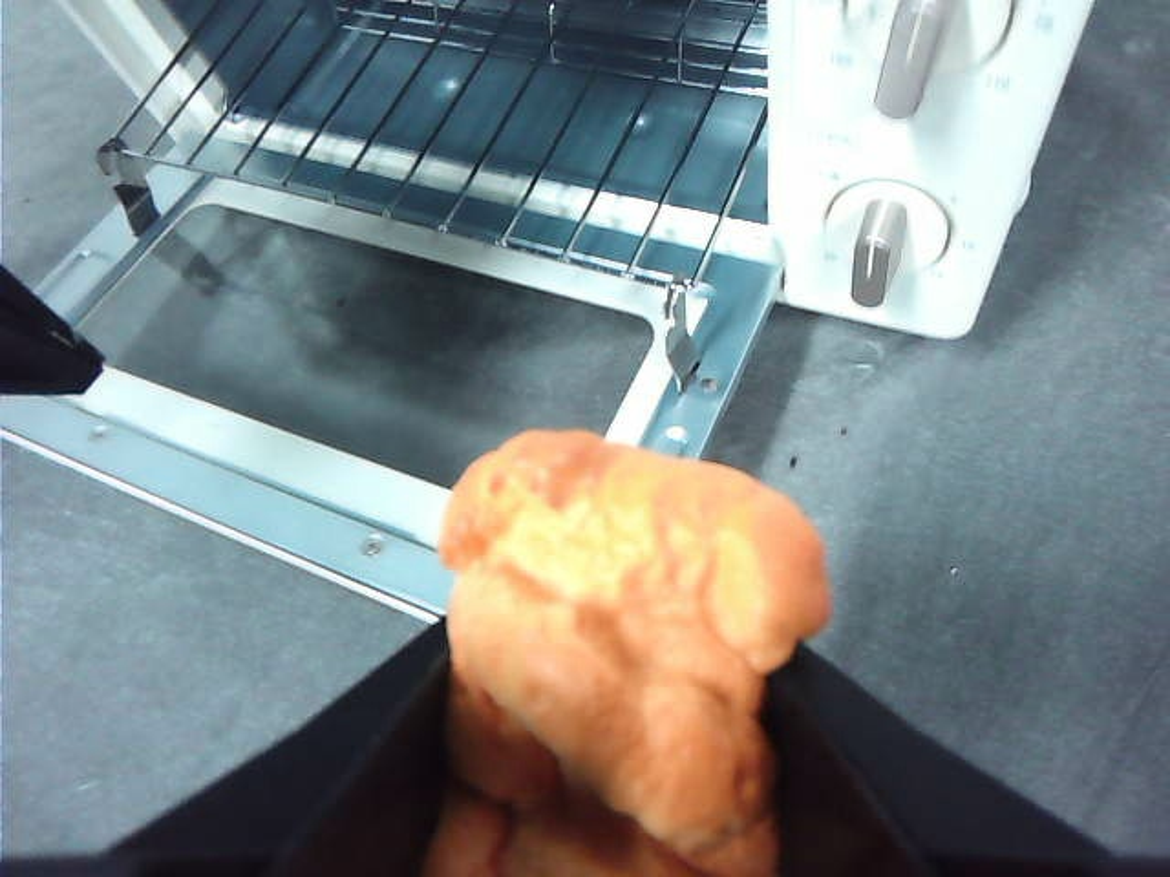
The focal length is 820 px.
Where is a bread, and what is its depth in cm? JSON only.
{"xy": [631, 620], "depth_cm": 9.6}
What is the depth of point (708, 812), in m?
0.088
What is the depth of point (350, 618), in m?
0.311
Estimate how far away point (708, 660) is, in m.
0.095
